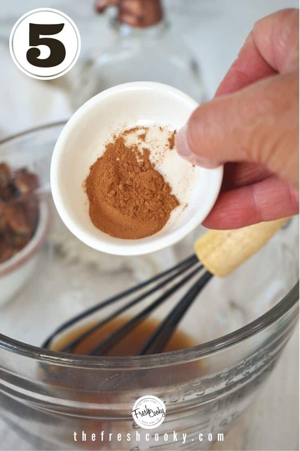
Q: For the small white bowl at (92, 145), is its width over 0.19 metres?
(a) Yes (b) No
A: (b)
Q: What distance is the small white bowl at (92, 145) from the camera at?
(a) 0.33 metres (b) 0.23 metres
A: (a)
